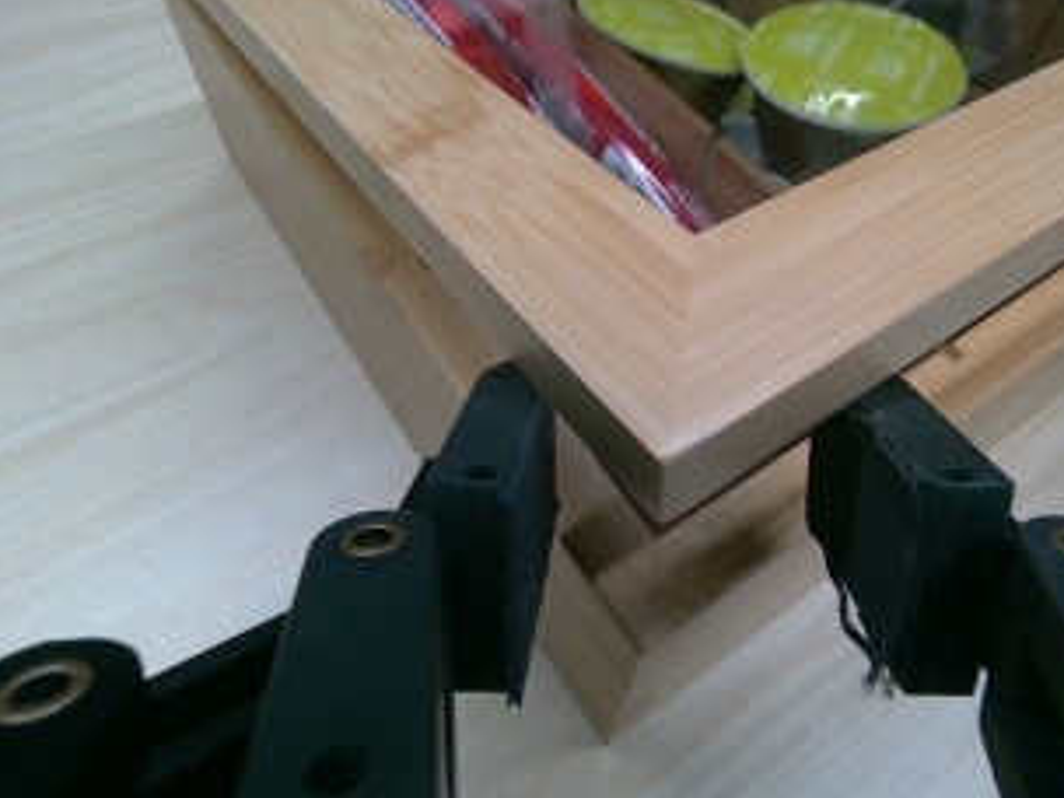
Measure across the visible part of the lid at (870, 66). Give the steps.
Actual span ≈ 5.2 cm
Edges: (747, 66), (964, 66)
Span in pixels = 964 - 747 = 217 px
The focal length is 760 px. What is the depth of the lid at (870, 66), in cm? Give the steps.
Depth = focal length * actual span / span in pixels = 760 * 5.2 / 217 = 18.2 cm
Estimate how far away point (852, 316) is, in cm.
8.3
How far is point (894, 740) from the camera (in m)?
0.171
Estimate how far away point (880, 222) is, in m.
0.092
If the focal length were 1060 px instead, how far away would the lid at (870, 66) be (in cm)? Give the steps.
Depth = focal length * actual span / span in pixels = 1060 * 5.2 / 217 = 25.4 cm
